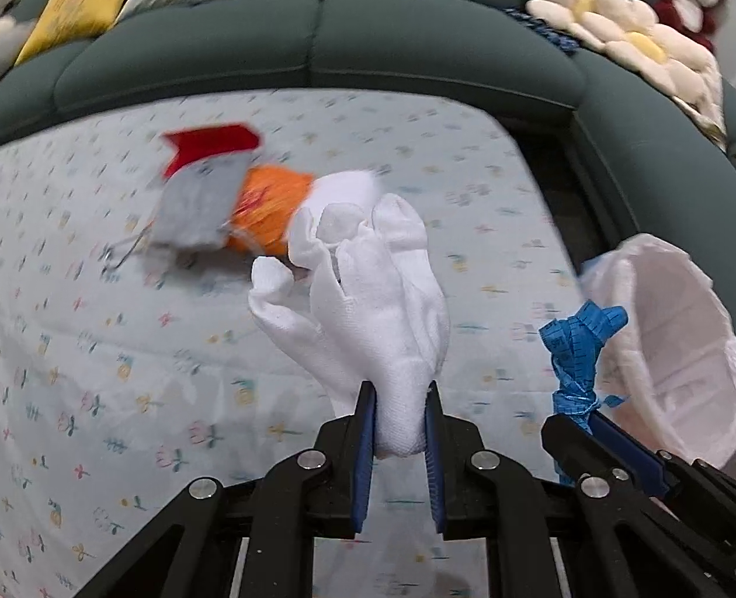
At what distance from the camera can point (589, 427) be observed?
0.438 feet

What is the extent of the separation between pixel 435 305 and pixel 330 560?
0.557 ft

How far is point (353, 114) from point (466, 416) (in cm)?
33.1

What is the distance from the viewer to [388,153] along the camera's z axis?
1.120 ft

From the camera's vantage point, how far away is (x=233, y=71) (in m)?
0.632

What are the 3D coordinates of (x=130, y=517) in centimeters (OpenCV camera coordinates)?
(-16.1, 14.2, 16.6)

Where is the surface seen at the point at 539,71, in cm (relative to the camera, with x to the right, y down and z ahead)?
(41.1, -56.6, 68.4)

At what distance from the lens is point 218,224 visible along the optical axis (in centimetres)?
23.9

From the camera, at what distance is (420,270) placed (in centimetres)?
14.1

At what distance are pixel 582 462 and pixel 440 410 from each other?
63mm

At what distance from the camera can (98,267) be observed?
249 millimetres

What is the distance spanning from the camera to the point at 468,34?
2.190 ft

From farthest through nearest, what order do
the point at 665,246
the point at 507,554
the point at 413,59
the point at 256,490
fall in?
the point at 413,59 > the point at 665,246 > the point at 256,490 > the point at 507,554

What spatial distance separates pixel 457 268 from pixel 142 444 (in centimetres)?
27.0

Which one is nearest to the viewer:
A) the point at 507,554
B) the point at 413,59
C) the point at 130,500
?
the point at 507,554

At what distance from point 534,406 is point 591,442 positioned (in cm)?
13.1

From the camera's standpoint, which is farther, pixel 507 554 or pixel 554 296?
pixel 554 296

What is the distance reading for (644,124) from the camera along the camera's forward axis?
59.8cm

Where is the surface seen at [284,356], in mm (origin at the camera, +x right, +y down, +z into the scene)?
(-57, 38, 236)

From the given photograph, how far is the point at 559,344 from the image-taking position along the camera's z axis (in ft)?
0.473

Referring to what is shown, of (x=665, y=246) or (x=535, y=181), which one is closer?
(x=665, y=246)

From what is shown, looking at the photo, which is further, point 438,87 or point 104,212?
point 438,87

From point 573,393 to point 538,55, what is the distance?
3.031ft
